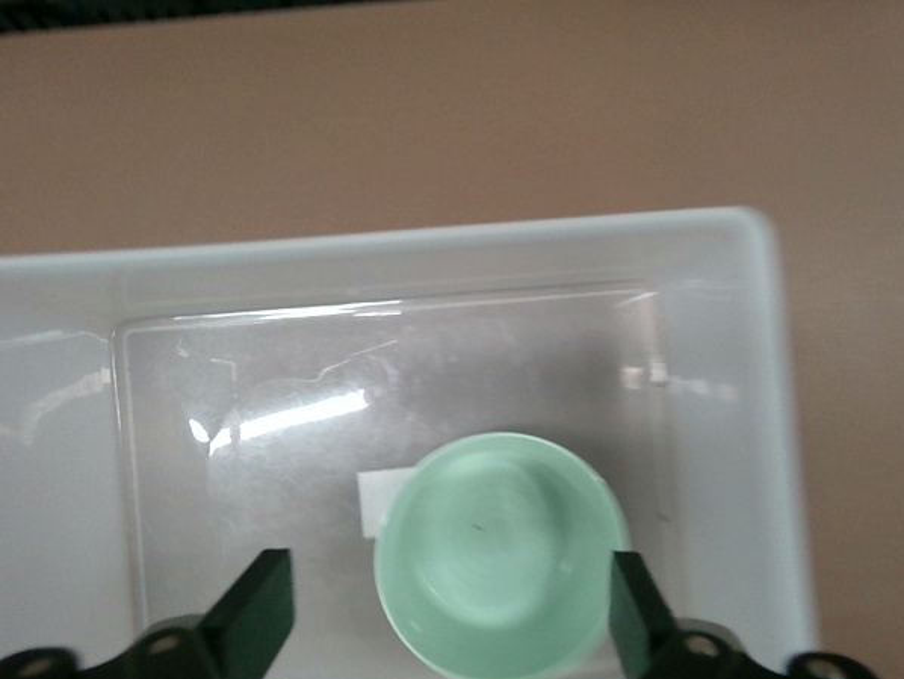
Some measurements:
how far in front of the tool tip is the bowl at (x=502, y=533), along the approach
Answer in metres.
0.159 meters
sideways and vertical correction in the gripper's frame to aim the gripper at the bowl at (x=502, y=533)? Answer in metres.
0.018 meters to the right, then 0.043 meters down
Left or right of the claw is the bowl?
Right
